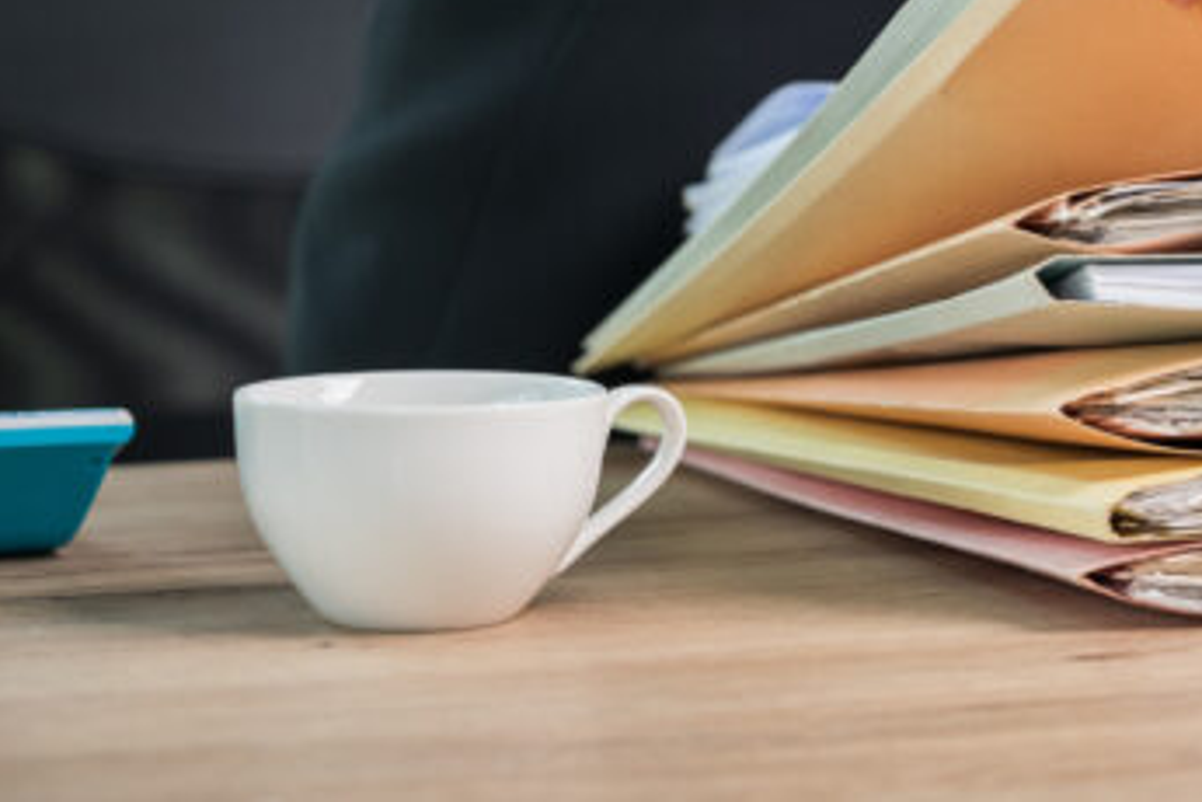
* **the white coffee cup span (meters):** 0.107
